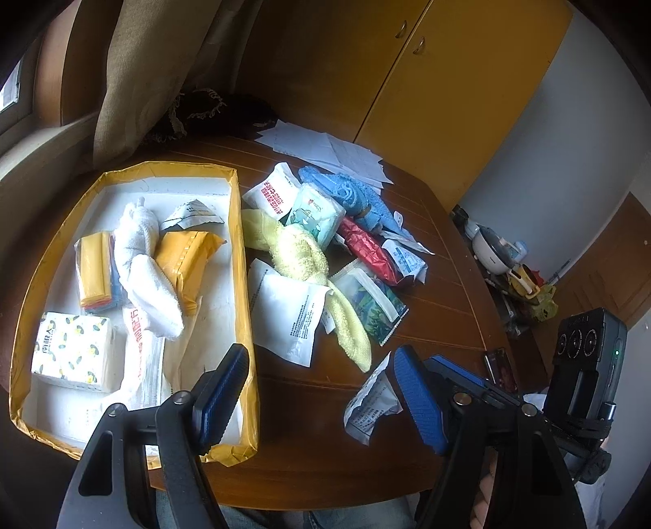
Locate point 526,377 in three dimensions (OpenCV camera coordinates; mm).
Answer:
(1749, 822, 1470)

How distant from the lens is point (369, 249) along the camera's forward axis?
268 mm

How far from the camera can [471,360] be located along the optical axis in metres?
0.291

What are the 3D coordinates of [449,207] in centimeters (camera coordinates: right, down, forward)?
(47.4, -27.1, 81.1)

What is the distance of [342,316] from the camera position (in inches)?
8.57

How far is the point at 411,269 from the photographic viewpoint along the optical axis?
309 mm

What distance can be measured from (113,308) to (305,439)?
18.8cm

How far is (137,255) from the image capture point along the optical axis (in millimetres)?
158

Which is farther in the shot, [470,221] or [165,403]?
[470,221]

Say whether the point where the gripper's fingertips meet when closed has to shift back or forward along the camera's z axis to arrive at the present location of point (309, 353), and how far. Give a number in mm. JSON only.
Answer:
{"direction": "forward", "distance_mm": 69}

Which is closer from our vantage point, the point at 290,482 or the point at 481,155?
the point at 290,482

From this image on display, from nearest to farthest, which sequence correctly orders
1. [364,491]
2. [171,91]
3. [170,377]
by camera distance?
1. [170,377]
2. [364,491]
3. [171,91]

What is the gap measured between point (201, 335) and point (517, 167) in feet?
5.988

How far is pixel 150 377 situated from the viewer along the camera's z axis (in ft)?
0.342

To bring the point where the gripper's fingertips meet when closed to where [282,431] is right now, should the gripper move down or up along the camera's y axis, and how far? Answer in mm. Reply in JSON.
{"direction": "down", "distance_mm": 78}

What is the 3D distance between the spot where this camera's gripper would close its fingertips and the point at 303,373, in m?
0.082

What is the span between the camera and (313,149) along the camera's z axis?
1.722ft

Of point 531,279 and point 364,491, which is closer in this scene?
point 364,491

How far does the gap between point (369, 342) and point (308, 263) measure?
0.300ft

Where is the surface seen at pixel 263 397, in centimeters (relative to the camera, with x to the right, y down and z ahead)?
(-4.5, 9.0, 17.4)

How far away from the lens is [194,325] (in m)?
0.181

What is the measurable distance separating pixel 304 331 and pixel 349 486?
0.456ft

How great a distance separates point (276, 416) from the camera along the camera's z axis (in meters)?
0.168

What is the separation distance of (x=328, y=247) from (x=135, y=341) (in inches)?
9.15

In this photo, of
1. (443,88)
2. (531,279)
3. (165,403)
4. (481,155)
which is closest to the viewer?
(165,403)

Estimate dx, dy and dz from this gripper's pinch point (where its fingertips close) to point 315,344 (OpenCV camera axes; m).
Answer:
(-0.005, 0.023, 0.091)

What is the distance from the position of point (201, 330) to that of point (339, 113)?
0.681 meters
